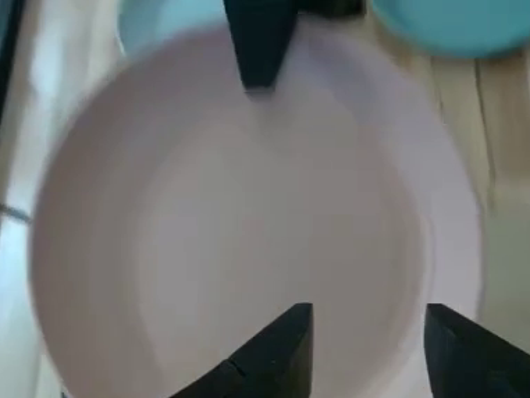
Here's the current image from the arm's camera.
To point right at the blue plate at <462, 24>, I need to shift 10.4 cm right and 10.5 cm up.
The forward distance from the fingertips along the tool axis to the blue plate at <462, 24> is 34.9 cm.
